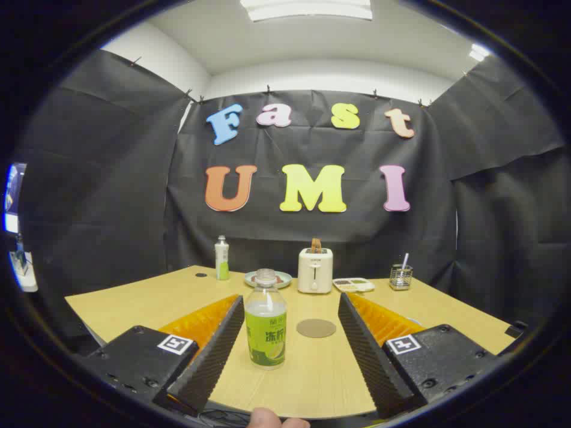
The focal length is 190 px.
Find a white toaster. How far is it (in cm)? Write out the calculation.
Location: (315, 271)
Endpoints: (298, 270), (332, 270)
Size in pixels = 332 - 298 = 34 px
True size ~ 11.6 cm
Distance = focal length * true size / size in pixels = 190 * 11.6 / 34 = 64.8 cm
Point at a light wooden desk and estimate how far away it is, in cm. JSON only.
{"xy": [140, 303], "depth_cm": 36.7}
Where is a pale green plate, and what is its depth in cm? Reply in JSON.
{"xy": [285, 281], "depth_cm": 76.4}
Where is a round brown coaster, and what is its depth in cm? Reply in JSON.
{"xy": [316, 328], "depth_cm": 38.3}
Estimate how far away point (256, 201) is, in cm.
98.4
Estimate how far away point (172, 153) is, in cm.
95.7
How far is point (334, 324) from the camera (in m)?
0.396
